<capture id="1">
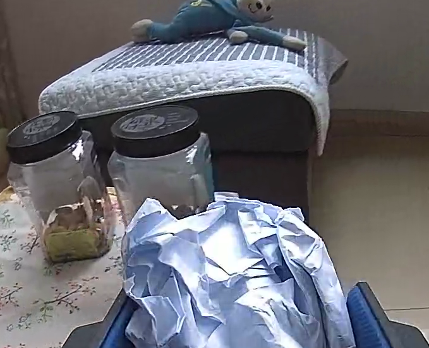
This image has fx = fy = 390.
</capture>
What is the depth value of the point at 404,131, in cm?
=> 121.6
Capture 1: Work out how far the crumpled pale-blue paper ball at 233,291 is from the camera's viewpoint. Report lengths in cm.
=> 10.4
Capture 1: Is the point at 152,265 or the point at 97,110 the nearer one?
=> point at 152,265
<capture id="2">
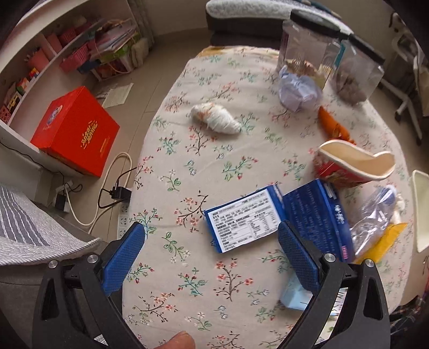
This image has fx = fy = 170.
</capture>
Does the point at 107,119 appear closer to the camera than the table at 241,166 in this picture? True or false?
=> false
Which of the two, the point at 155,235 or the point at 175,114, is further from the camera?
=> point at 175,114
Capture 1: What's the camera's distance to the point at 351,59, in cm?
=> 115.0
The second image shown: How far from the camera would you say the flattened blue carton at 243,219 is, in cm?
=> 19.2
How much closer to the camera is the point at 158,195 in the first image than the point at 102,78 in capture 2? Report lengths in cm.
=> 44.7
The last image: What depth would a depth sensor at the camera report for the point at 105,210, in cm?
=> 51.9
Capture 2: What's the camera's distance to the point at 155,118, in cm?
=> 29.3
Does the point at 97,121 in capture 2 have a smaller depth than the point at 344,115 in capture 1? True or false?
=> true
